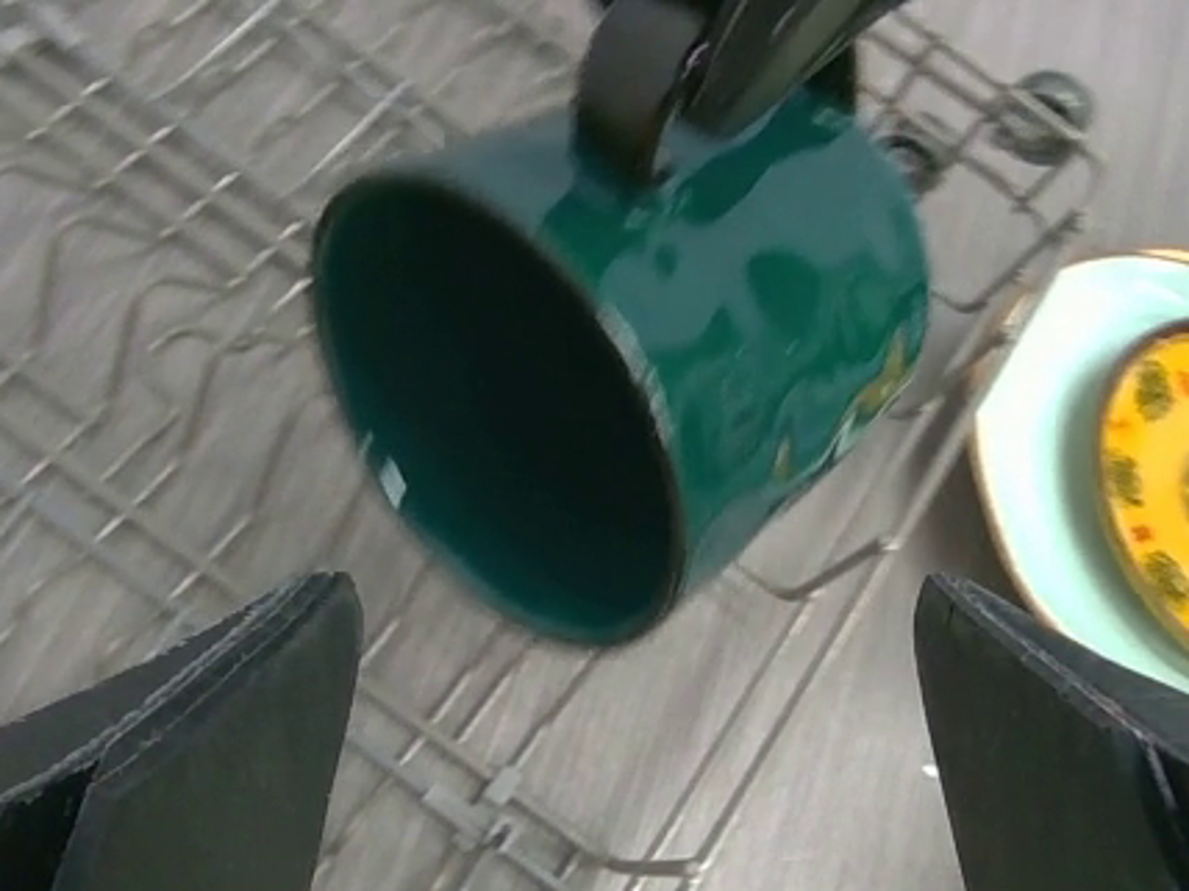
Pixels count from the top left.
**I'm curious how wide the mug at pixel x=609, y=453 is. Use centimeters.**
7.7 centimeters

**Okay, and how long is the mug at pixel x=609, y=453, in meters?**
0.111 meters

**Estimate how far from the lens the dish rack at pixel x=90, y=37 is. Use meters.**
0.391 meters

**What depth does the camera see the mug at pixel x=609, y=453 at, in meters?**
0.219 meters

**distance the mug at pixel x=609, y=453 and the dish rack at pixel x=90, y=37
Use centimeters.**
30.3 centimeters

